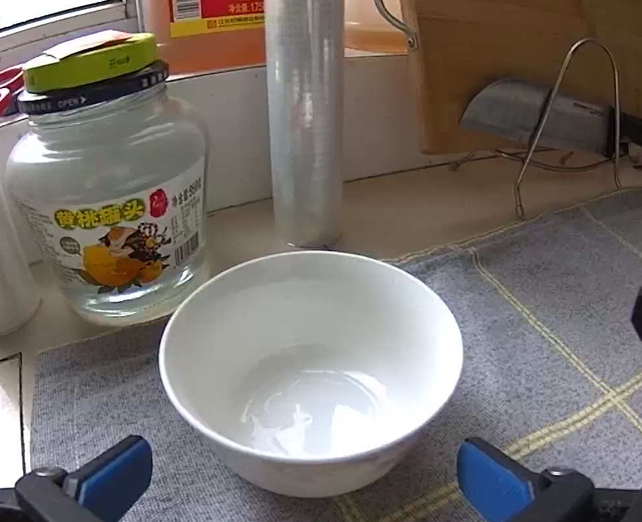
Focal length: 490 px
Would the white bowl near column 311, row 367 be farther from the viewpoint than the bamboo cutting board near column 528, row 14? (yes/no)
no
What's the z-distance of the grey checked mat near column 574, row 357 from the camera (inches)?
9.3 inches
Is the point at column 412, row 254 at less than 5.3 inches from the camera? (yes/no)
no
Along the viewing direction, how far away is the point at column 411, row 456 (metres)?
0.185 metres
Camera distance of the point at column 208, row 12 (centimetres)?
30.7 centimetres
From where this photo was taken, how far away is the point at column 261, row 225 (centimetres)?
35.4 centimetres
